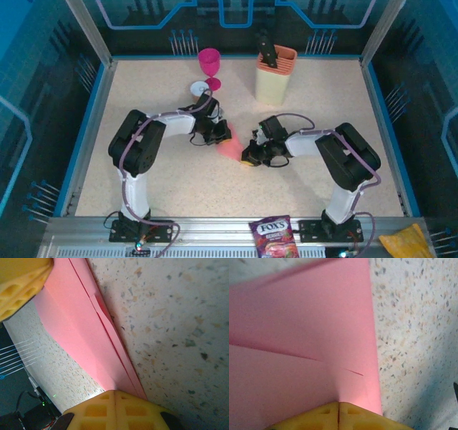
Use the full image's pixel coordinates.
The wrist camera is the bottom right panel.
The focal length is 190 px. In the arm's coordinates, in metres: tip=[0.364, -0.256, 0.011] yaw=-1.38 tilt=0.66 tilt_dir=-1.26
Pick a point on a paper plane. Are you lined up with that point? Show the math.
Paper plane: pixel (302, 334)
Where the gripper would land if it went straight down: (337, 412)
Gap right in the image ≈ -0.018 m
Gap up in the image ≈ 0.046 m
Image right, in the arm's axes = (cos(yaw), sin(yaw)) = (cos(-1.38), sin(-1.38)) = (0.190, -0.982)
Image up, in the arm's axes = (-sin(yaw), cos(yaw)) = (0.982, 0.190)
Move = gap right × image right + gap up × image up = -0.018 × (0.190, -0.982) + 0.046 × (0.982, 0.190) = (0.042, 0.026) m
New position = tip + move = (0.364, -0.256) + (0.042, 0.026) = (0.406, -0.230) m
Length of the move = √(0.042² + 0.026²) = 0.049 m
Lined up (within 0.02 m)? 0.049 ≥ 0.02, so no
